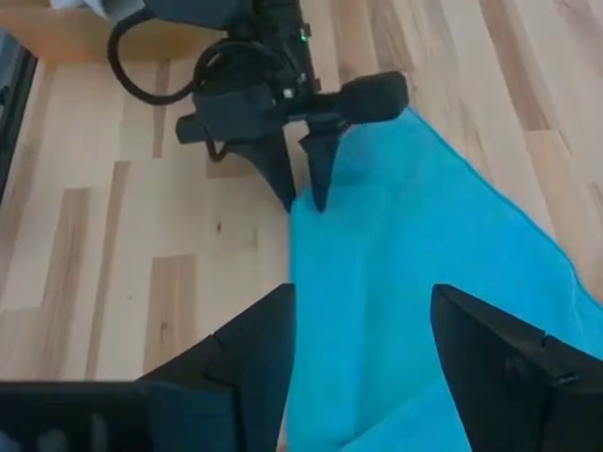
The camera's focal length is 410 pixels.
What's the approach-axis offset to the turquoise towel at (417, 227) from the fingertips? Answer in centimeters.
24.1 cm
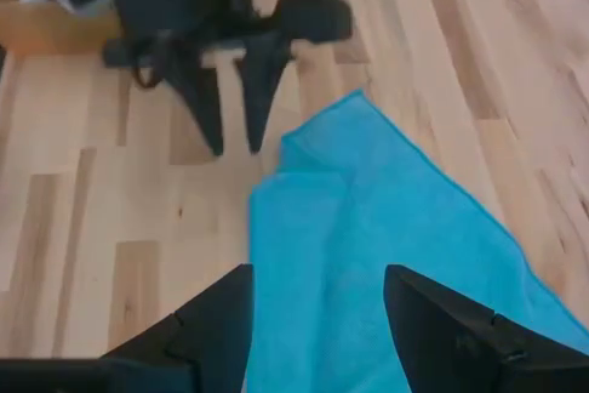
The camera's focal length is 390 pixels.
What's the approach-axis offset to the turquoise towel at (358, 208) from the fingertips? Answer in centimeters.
24.3 cm
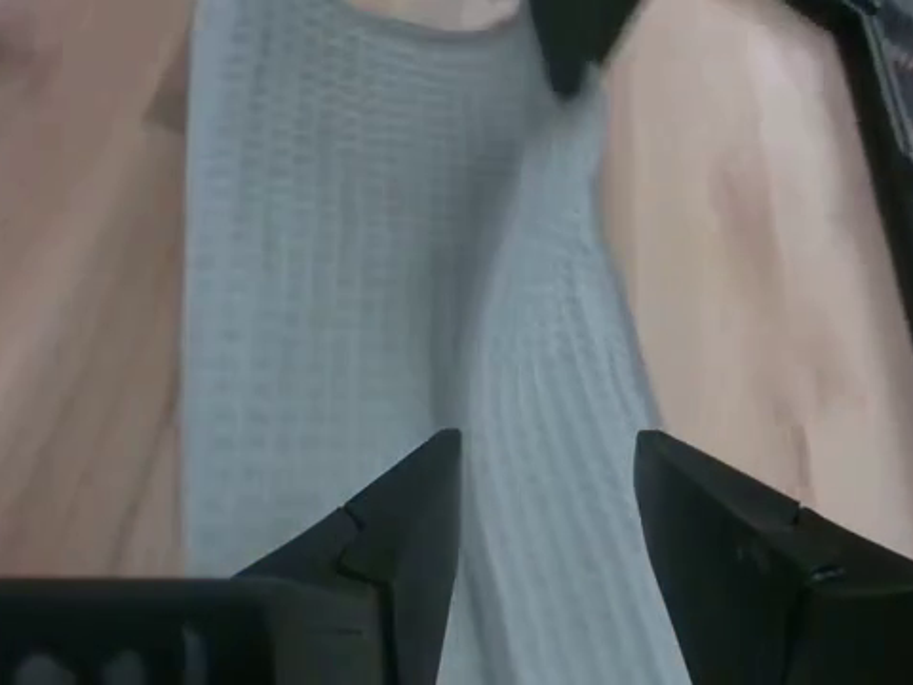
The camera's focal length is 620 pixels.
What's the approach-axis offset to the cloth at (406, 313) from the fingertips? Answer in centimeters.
8.5 cm
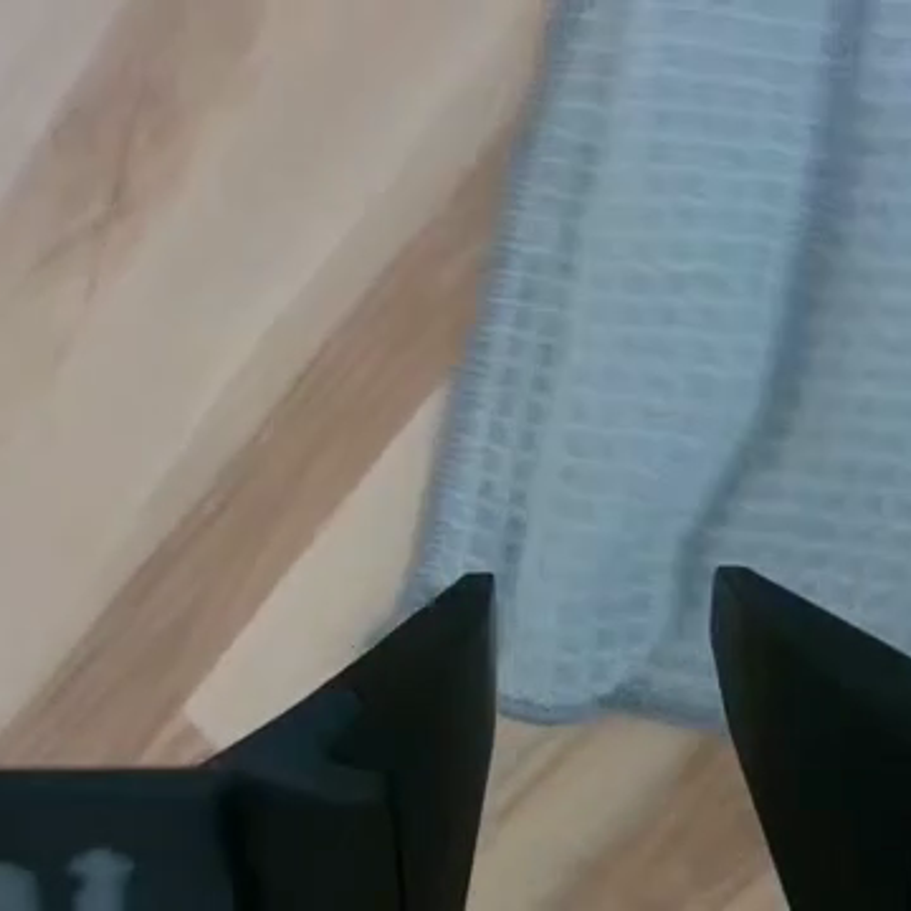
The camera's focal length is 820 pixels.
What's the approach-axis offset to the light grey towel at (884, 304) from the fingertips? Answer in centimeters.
8.0 cm
